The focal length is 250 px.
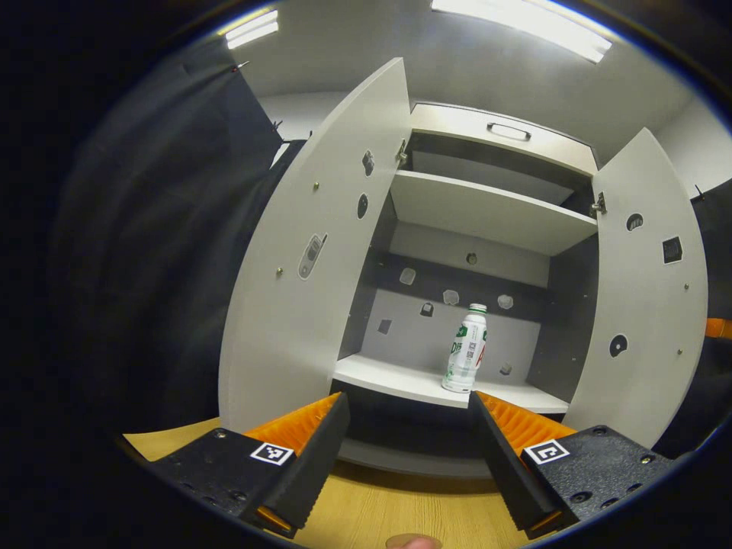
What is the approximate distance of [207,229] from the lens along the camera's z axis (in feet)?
2.289

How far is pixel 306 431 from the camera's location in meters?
0.096

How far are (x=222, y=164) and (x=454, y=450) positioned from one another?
1.207 metres

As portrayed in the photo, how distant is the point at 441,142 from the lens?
49.6cm

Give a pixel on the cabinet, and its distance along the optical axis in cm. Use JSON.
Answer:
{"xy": [488, 213], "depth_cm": 49.7}

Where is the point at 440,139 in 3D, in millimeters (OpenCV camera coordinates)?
(163, -377, 487)

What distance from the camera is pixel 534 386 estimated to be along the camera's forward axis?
0.462 metres

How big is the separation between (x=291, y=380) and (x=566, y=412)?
0.490 meters

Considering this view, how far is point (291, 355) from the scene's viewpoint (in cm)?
24.5

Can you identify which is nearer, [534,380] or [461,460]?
[461,460]

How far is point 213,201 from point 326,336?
72.5 cm

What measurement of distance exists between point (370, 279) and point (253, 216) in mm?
660

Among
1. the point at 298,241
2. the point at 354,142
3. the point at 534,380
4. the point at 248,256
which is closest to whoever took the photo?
the point at 248,256

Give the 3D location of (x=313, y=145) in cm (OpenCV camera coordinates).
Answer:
(-5.4, -13.4, 19.3)

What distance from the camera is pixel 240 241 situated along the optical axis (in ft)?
2.900

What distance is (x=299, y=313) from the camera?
249mm

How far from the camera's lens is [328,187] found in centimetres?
24.0

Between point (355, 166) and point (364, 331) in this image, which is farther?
point (364, 331)
